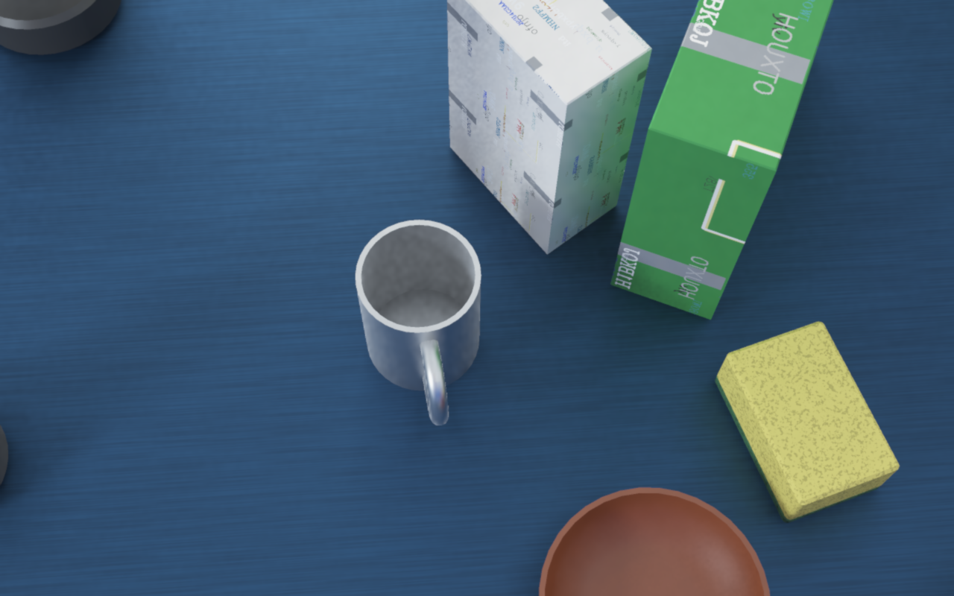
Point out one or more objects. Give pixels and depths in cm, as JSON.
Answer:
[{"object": "sponge", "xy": [804, 422], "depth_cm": 67.9}]

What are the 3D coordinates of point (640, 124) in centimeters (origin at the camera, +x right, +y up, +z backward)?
(10.6, 11.2, -80.6)

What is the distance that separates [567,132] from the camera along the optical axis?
25.32 inches

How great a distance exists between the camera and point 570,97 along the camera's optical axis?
24.33 inches

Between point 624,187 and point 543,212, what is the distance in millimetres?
82

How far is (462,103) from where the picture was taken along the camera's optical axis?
0.734 meters

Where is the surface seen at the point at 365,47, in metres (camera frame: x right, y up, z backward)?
(-0.074, 0.168, -0.830)

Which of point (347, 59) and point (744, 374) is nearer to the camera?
point (744, 374)

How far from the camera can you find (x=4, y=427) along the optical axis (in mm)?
715

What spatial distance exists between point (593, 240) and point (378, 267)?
0.486 feet

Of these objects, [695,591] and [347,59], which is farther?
[347,59]

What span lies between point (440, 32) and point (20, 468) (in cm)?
38.5

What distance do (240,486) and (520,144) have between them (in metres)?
0.250

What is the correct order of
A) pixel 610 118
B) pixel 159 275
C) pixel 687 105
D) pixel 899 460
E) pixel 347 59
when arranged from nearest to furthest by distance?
pixel 687 105 < pixel 610 118 < pixel 899 460 < pixel 159 275 < pixel 347 59

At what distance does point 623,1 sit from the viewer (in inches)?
33.37

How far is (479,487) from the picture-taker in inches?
27.64

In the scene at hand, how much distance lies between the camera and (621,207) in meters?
0.780

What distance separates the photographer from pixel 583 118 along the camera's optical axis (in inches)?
25.26
